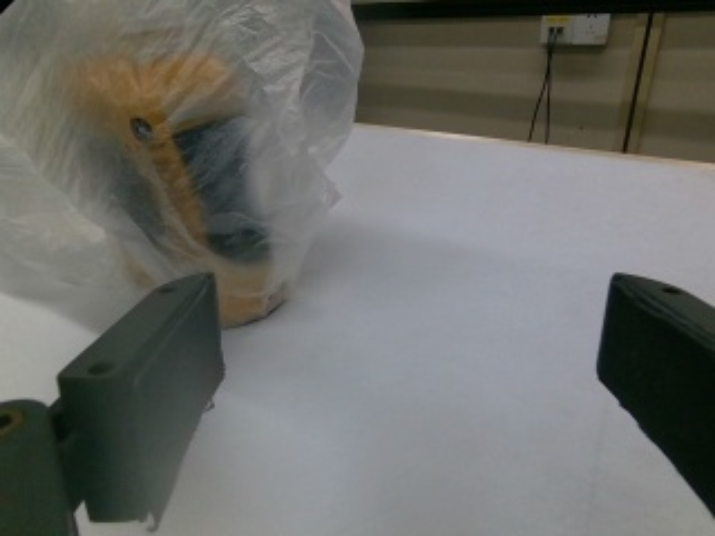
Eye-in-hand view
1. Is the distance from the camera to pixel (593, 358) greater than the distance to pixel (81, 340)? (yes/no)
no
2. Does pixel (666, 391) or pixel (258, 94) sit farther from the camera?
pixel (258, 94)
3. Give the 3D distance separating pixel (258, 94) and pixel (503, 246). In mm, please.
about 185mm
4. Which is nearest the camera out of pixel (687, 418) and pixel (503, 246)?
pixel (687, 418)
